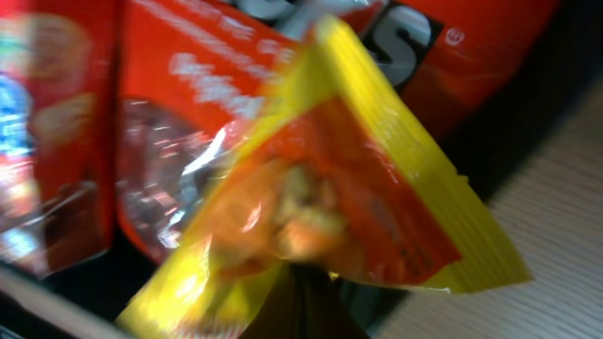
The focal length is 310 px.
Tell which is farther away: the yellow-orange packet near (320, 188) or point (31, 258).
Answer:
point (31, 258)
Please determine how far apart the yellow-orange packet near (320, 188) and point (24, 97) are. Use centimeters. Leave out the unit.
Answer:
9.1
At what distance from the camera does point (469, 268) appear in centimeters? Leave out the unit.
Answer:
6.5
Say the depth of point (306, 248). Use centimeters. Leave out the unit.
Answer:
7.2
Under 4 cm from the camera, point (362, 217)? Reply YES or NO.
Answer:
NO
